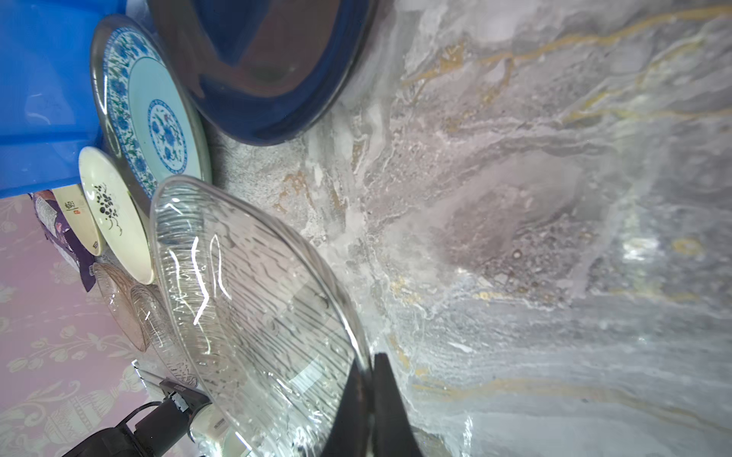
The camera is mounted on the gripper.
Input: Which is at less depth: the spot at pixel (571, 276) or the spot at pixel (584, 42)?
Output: spot at pixel (584, 42)
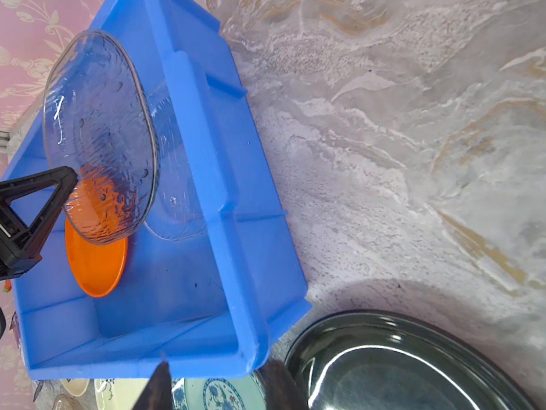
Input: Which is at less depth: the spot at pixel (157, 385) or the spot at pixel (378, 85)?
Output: spot at pixel (157, 385)
